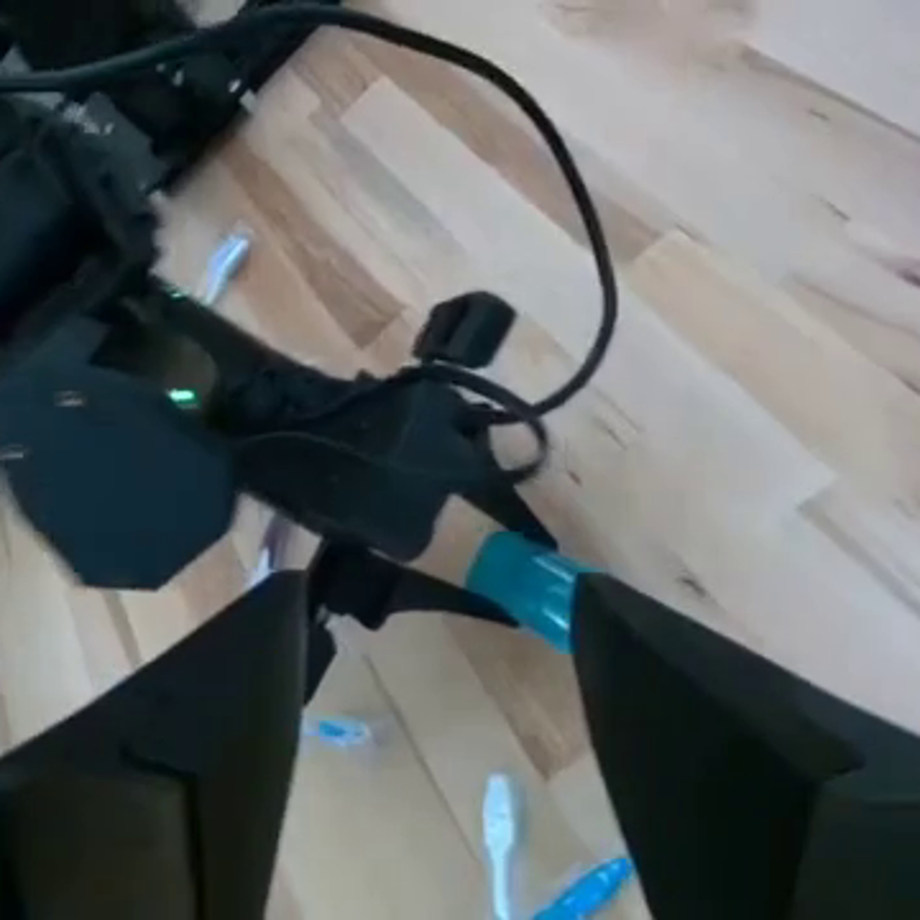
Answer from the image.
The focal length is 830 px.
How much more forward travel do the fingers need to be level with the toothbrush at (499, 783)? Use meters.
0.190m.

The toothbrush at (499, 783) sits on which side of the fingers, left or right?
Right.

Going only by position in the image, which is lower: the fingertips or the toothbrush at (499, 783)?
The toothbrush at (499, 783).

